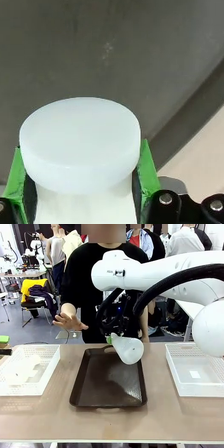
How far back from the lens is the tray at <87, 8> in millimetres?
Somewhere near 245 mm.

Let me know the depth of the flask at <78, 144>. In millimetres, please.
The depth is 125 mm.

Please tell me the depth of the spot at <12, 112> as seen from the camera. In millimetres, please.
Depth: 307 mm.

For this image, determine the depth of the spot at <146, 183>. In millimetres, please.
124 mm.

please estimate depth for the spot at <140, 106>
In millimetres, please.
I'd say 303 mm.

